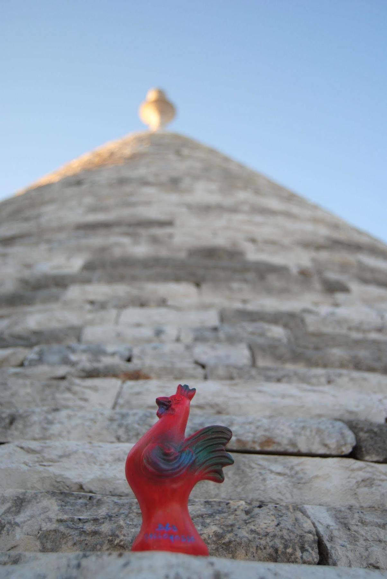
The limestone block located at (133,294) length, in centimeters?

Around 33.0 centimeters long.

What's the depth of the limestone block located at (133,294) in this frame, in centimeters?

164.1 centimeters or so.

